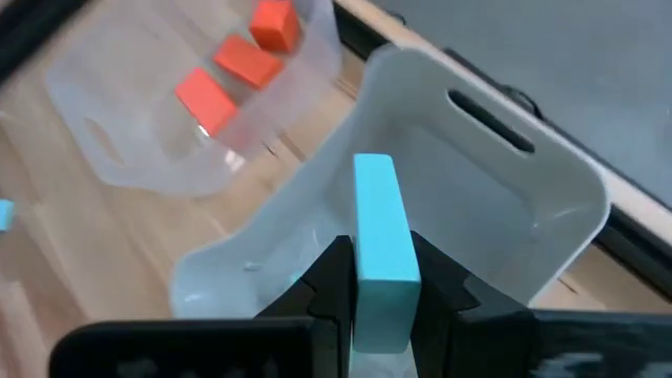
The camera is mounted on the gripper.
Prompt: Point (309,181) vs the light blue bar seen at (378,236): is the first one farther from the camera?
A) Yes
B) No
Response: A)

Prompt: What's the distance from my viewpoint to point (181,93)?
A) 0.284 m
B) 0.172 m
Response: A)

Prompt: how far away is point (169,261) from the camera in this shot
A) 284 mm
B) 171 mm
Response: A)

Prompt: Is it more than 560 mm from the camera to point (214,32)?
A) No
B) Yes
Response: A)

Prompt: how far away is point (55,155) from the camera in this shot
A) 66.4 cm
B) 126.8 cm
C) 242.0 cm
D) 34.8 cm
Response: D)

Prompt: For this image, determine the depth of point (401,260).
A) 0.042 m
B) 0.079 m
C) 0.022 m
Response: B)

